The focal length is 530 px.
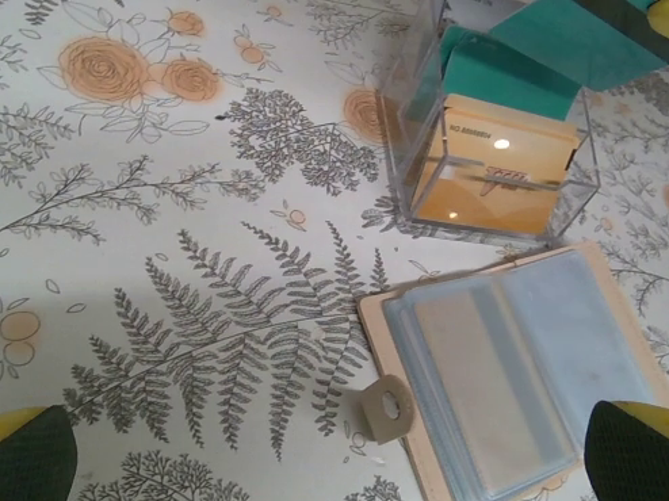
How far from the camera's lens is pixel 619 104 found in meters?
0.430

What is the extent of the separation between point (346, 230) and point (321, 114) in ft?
0.237

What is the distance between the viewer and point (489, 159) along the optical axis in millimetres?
275

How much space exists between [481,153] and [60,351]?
21.2 centimetres

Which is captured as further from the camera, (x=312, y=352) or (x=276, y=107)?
(x=276, y=107)

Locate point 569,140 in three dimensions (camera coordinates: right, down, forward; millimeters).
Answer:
(127, -60, 287)

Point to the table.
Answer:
(85,251)

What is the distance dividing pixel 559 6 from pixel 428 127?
78 millimetres

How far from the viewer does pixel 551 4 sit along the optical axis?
0.214m

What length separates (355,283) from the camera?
25.3 centimetres

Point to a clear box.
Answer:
(405, 114)

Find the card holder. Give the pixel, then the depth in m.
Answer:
(518, 385), 0.253 m

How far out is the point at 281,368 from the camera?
0.721 ft

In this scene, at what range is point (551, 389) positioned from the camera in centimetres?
26.0

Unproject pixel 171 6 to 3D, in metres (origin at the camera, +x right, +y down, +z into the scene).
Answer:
(-0.089, -0.134, 0.281)

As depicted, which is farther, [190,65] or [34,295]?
[190,65]

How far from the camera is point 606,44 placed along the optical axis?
232 mm

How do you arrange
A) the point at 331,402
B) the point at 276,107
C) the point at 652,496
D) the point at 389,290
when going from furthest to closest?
the point at 276,107
the point at 389,290
the point at 331,402
the point at 652,496

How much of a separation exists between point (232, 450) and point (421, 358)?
0.091m

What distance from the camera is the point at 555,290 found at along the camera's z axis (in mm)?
283
